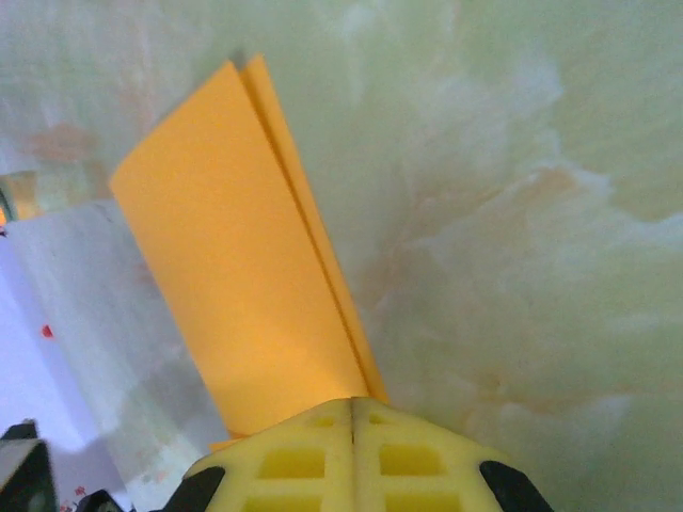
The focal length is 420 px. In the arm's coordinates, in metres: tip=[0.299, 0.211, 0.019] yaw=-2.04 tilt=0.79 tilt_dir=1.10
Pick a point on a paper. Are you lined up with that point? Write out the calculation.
Paper: pixel (247, 277)
Going straight down, the gripper lands at: (374, 401)
Offset right in the image ≈ -0.047 m
Offset up in the image ≈ 0.017 m
Image right, in the arm's axes = (cos(yaw), sin(yaw)) = (cos(-2.04), sin(-2.04)) = (-0.452, -0.892)
Image up, in the arm's axes = (-sin(yaw), cos(yaw)) = (0.892, -0.452)
Move = offset right × image right + offset up × image up = -0.047 × (-0.452, -0.892) + 0.017 × (0.892, -0.452) = (0.036, 0.034) m
Target = tip + move = (0.299, 0.211) + (0.036, 0.034) = (0.335, 0.245) m
Distance to move = √(0.036² + 0.034²) = 0.050 m
Lined up (within 0.02 m)? 0.050 ≥ 0.02, so no
